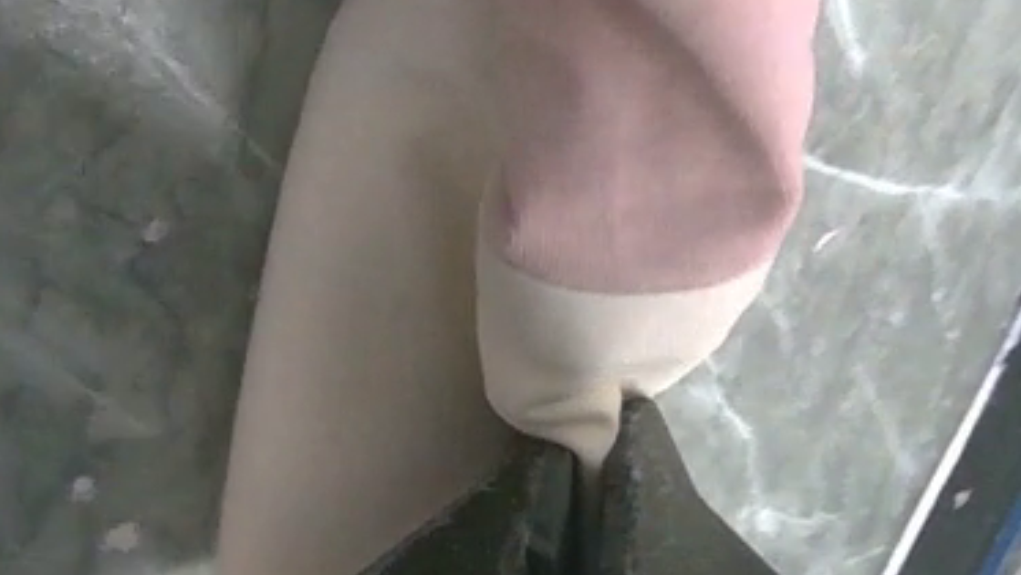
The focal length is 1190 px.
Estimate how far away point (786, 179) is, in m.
0.13
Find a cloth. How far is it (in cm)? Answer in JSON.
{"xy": [537, 212], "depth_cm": 12.2}
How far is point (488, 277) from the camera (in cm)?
12.5
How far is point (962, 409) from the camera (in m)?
0.28
